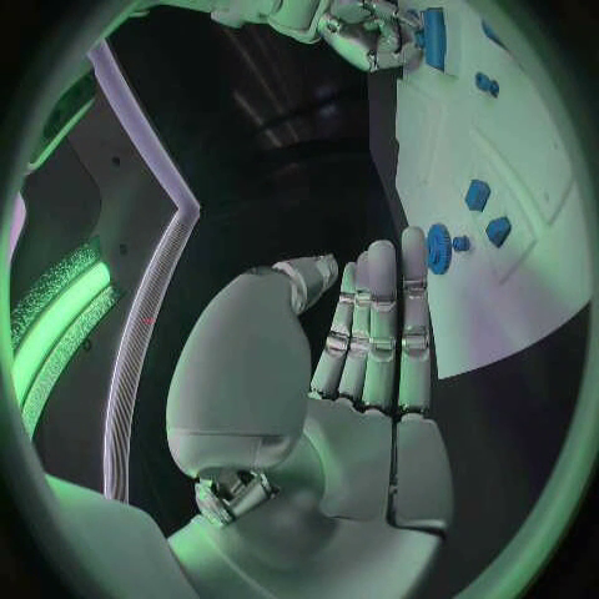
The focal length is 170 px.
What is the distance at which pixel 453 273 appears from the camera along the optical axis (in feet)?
0.561

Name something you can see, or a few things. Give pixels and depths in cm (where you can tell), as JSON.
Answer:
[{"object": "gear", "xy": [438, 247], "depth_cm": 18.6}, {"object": "cylinder", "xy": [434, 38]}]
